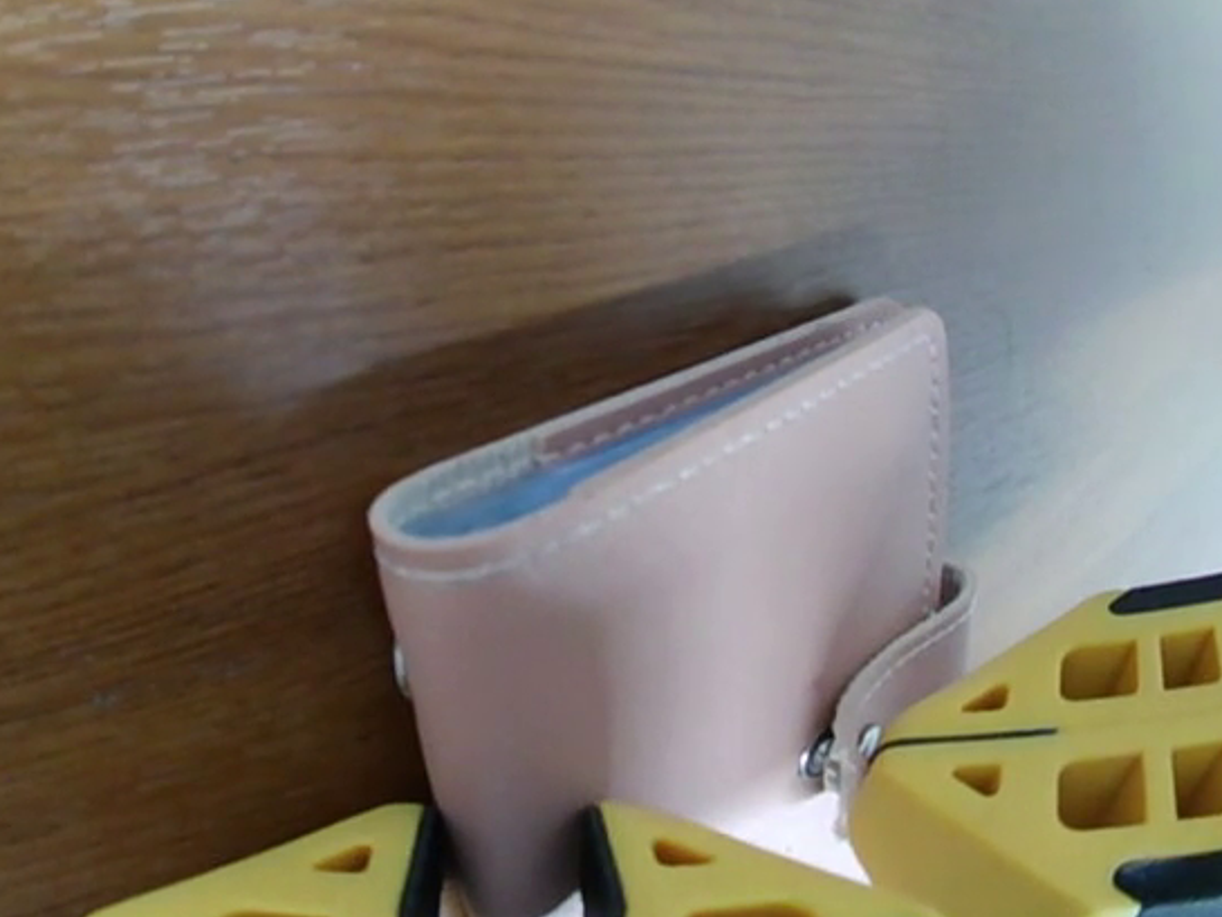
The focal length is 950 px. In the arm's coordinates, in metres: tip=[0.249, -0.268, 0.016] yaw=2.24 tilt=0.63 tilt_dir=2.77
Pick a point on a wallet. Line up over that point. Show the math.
Wallet: pixel (664, 586)
Where the gripper would land: (545, 823)
Offset right in the picture ≈ 0.008 m
Offset up in the picture ≈ 0.028 m
Picture right, in the arm's axes = (cos(yaw), sin(yaw)) = (cos(2.24), sin(2.24)) = (-0.620, 0.784)
Picture up, in the arm's axes = (-sin(yaw), cos(yaw)) = (-0.784, -0.620)
Move = offset right * picture right + offset up * picture up = 0.008 * (-0.620, 0.784) + 0.028 * (-0.784, -0.620) = (-0.027, -0.011) m
New position = tip + move = (0.249, -0.268) + (-0.027, -0.011) = (0.222, -0.279) m
Distance to move = sqrt((-0.027)^2 + (-0.011)^2) = 0.029 m
Already lined up (within 0.02 m)? 0.029 >= 0.02, so no
